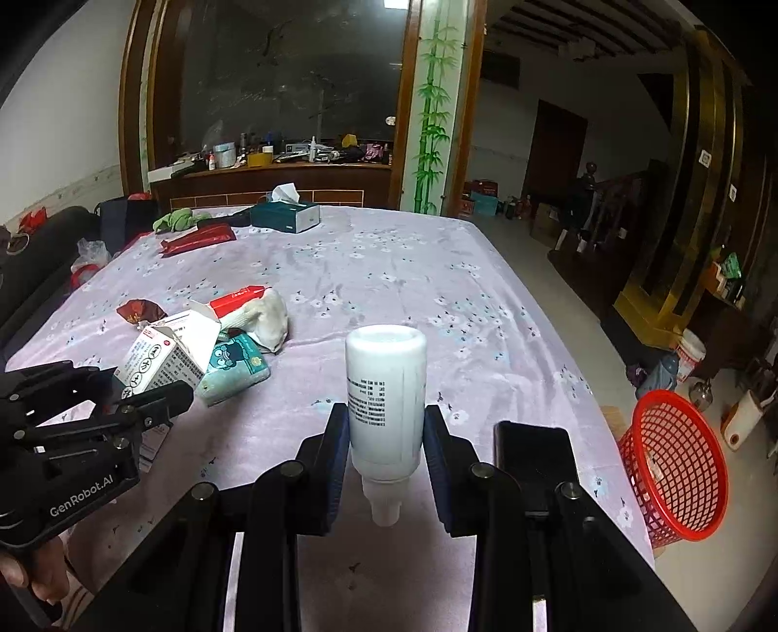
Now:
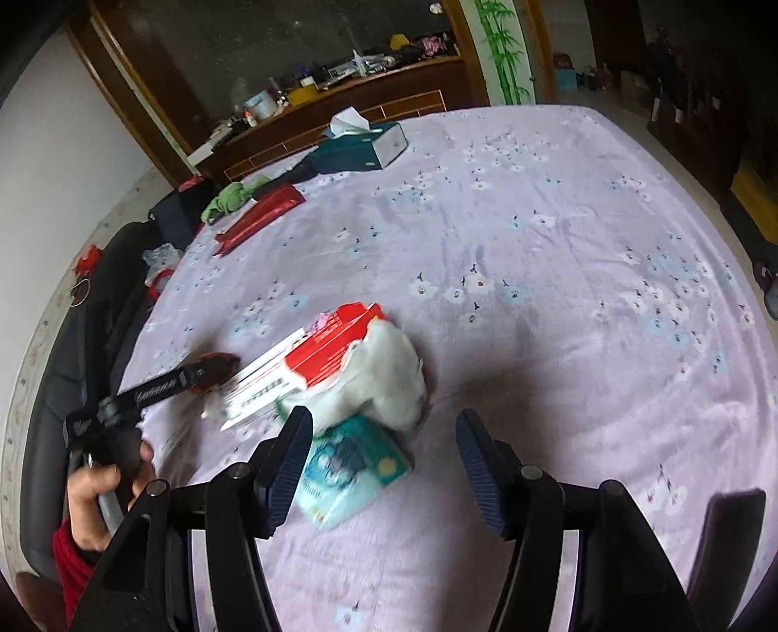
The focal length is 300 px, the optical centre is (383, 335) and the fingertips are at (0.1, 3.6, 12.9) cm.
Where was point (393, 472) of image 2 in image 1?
[259, 366]
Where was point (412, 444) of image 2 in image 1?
[272, 363]
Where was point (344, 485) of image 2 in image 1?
[226, 368]
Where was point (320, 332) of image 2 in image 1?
[233, 294]
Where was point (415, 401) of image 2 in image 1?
[280, 330]
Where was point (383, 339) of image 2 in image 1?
[272, 295]
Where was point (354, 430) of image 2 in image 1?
[241, 340]
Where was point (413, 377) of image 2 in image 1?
[282, 317]
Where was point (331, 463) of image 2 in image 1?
[223, 354]
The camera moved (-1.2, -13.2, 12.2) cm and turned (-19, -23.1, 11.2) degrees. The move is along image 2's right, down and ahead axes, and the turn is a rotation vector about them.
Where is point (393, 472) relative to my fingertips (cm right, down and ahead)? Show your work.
Match in image 1: (259, 366)
Lens distortion: small
With the camera's turn undone = (259, 366) rotated by (19, 23.1, -11.2) degrees = (384, 277)
Disparity in y = 277 − 472 = -195 px
Pixels from centre = 277 − 335 = -58 px
Depth = (focal length × move down − pixels from centre × move ahead) / disparity = (300 × (-13.2) − (-58) × 12.2) / (-195) = (-3960 − (-707.6)) / (-195) = -3252.4 / (-195) = 16.7 cm
Right of the camera ≈ 0.6 cm
Down from the camera ≈ 8.2 cm
From the fingertips = (right, down, depth) − fingertips = (0.6, 8.2, 16.7) − (0.1, 3.6, 12.9) = (0.5, 4.6, 3.8) cm
Between the fingers? no
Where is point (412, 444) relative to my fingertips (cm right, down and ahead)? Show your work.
Match in image 1: (272, 363)
Lens distortion: small
With the camera's turn undone = (272, 363) rotated by (19, 23.1, -11.2) degrees = (395, 271)
Disparity in y = 271 − 444 = -173 px
Pixels from centre = 271 − 335 = -64 px
Depth = (focal length × move down − pixels from centre × move ahead) / disparity = (300 × (-13.2) − (-64) × 12.2) / (-173) = (-3960 − (-780.8)) / (-173) = -3179.2 / (-173) = 18.4 cm
Right of the camera ≈ 1.9 cm
Down from the camera ≈ 7.1 cm
From the fingertips = (right, down, depth) − fingertips = (1.9, 7.1, 18.4) − (0.1, 3.6, 12.9) = (1.8, 3.5, 5.5) cm
Between the fingers? no
